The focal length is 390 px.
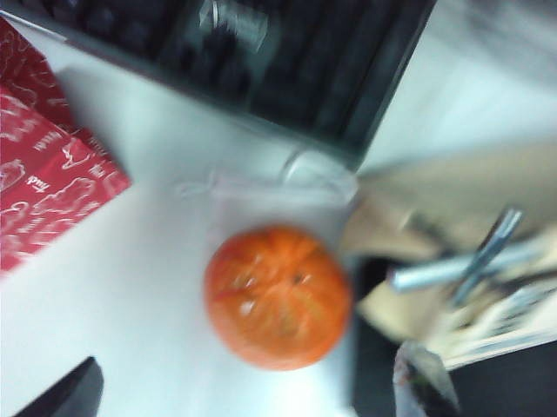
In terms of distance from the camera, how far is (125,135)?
0.275 metres

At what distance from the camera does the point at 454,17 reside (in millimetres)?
295

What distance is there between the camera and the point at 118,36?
0.853ft

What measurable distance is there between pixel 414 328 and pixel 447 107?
0.544 feet

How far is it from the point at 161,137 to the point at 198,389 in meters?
0.167

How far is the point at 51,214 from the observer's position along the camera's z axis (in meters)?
0.233

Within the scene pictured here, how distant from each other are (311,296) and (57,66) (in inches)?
9.55

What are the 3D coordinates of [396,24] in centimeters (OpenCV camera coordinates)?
(7.5, -12.2, 26.5)

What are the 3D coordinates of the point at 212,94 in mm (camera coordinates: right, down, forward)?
(-46, -74, 258)

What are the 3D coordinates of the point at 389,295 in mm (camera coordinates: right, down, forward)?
(55, 46, 206)

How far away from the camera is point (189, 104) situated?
27.9 centimetres

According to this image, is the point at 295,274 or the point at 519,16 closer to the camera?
the point at 295,274

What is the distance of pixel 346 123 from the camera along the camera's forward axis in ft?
0.832

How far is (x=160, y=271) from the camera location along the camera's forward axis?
25.9 centimetres

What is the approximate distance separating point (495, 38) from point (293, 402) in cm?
29.2

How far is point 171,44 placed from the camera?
10.21 inches

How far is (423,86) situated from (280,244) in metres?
0.166

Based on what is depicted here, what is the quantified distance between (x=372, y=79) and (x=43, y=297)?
0.254 metres

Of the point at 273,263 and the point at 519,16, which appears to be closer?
the point at 273,263

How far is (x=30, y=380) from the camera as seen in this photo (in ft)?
0.804

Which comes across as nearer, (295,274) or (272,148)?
(295,274)
